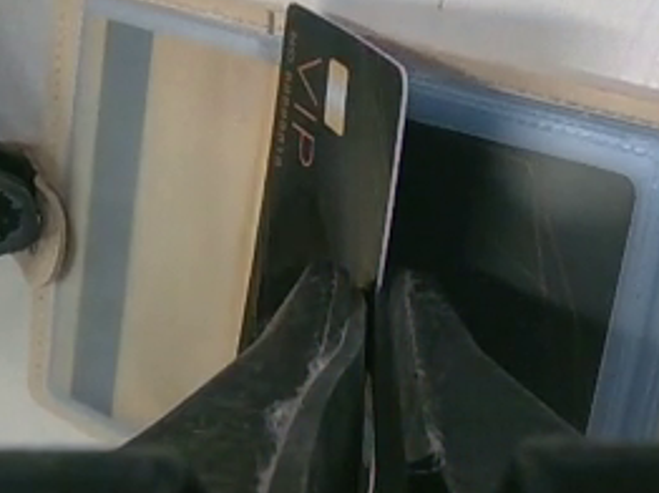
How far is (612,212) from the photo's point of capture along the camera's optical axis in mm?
149

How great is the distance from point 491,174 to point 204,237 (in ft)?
0.221

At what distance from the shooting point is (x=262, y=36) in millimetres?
186

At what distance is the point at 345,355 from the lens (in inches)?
4.31

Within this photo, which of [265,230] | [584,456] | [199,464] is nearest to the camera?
[584,456]

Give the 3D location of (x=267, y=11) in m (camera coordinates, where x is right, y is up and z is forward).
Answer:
(-0.012, 0.045, 0.186)

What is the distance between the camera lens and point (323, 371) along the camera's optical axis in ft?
0.334

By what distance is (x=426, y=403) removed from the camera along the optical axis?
93 mm

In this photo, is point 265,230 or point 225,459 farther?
point 265,230

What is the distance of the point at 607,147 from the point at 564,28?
0.020 m

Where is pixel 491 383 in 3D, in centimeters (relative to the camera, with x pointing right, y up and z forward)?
(1.6, -1.3, 9.8)

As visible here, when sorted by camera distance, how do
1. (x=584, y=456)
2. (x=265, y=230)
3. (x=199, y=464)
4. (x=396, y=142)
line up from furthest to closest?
(x=265, y=230) > (x=396, y=142) > (x=199, y=464) > (x=584, y=456)

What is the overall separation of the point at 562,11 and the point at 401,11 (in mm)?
30

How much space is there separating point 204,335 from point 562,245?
0.083 meters

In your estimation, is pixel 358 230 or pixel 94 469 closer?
pixel 94 469

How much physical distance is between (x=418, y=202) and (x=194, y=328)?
6.4cm

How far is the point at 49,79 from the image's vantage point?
0.735 ft

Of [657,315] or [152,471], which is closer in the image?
[152,471]

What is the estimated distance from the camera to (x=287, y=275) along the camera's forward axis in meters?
0.178

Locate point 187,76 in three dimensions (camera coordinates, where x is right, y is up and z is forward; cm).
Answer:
(-2.8, 3.4, 19.7)

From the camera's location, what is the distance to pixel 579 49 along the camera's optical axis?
0.498 ft

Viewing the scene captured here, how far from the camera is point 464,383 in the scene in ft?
0.321
